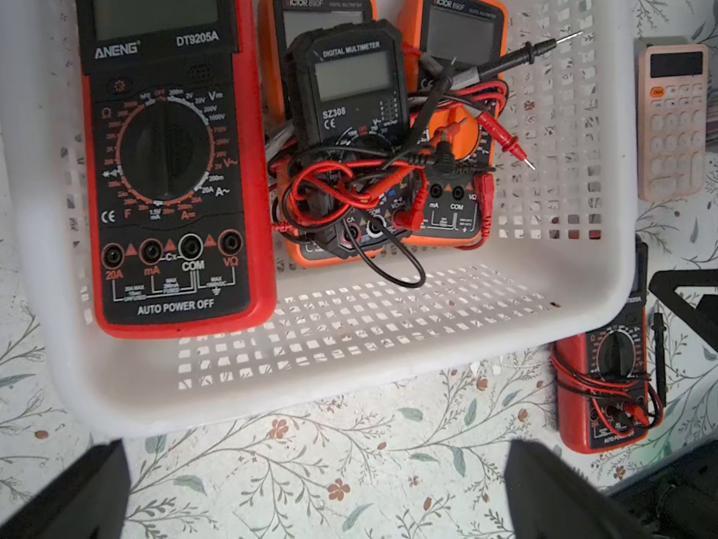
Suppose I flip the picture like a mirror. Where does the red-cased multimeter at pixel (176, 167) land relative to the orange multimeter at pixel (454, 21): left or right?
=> right
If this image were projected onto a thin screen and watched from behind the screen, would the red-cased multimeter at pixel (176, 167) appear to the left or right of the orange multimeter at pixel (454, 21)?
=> right
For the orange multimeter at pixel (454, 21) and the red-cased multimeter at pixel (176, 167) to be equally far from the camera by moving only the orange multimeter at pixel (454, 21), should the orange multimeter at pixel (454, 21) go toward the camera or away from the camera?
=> toward the camera
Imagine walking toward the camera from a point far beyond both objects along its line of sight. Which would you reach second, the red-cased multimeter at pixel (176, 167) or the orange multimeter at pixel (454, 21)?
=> the red-cased multimeter
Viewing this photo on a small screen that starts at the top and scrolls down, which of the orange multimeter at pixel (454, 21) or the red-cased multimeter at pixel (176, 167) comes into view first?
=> the orange multimeter
